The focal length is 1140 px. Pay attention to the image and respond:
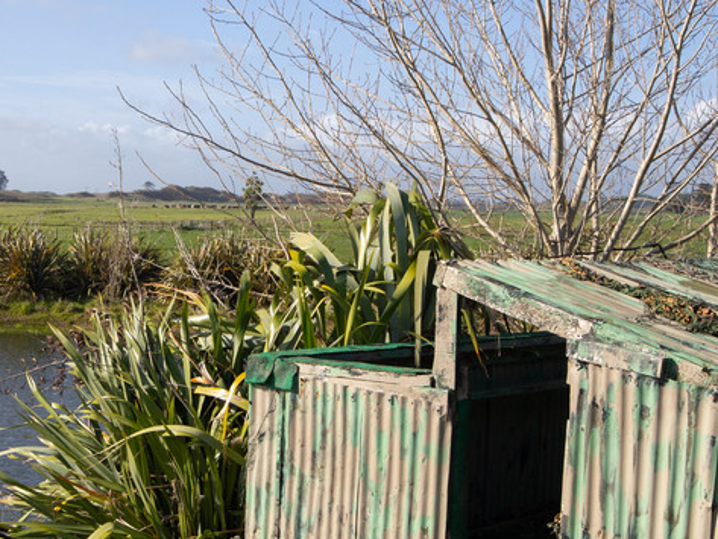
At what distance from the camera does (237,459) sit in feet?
21.2

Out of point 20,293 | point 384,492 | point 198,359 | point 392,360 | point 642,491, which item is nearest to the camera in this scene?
point 642,491

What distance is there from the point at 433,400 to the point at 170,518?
226 centimetres

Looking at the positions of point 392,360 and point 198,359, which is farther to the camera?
point 198,359

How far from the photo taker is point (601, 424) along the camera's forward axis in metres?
4.52

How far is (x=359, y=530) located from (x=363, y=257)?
2.07 meters

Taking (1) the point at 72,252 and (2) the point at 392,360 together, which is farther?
(1) the point at 72,252

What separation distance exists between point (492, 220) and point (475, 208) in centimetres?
74

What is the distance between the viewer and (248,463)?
5964 mm

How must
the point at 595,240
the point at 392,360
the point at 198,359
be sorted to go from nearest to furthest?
the point at 392,360, the point at 198,359, the point at 595,240

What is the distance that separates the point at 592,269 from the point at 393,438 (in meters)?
1.24

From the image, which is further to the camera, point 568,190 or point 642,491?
point 568,190

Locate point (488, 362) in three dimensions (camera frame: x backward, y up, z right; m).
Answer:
(-5.88, -0.48, 0.65)

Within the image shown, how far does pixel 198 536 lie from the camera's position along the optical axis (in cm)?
639

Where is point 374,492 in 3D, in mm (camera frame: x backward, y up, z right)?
(-5393, -1065, 69)

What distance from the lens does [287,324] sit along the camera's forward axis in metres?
7.08

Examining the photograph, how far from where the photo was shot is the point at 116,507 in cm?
667

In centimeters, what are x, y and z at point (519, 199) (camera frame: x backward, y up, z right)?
(-870, 51, 119)

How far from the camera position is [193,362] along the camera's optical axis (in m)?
7.40

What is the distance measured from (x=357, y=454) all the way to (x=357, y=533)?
1.26 feet

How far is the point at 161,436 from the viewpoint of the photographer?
6.63 metres

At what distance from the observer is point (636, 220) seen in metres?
9.68

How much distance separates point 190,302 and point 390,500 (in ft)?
11.7
